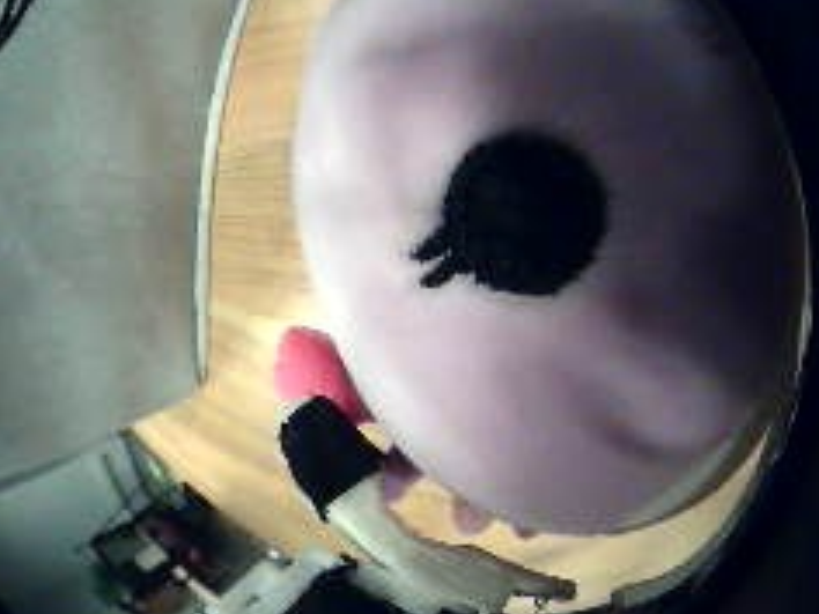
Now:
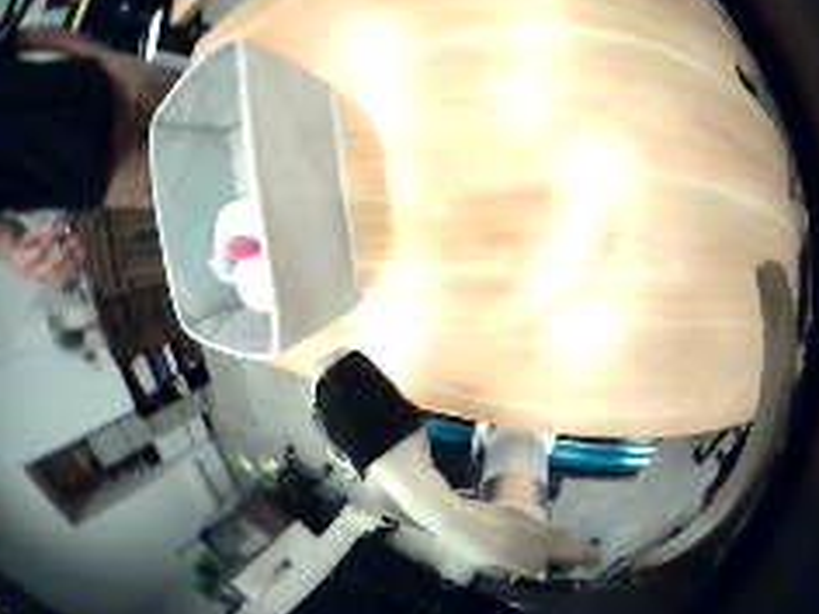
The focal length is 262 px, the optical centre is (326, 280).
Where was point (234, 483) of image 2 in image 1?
[141, 486]
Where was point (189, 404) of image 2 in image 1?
hidden
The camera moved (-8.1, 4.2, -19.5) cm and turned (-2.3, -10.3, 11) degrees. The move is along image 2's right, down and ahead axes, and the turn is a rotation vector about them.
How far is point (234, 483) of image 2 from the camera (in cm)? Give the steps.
Same point in image 1: (141, 486)
Lens distortion: too large to triangulate
Estimated depth: about 298.6 cm
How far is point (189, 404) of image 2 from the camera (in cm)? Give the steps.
Same point in image 1: hidden, so can't triangulate
Estimated depth: about 249.0 cm
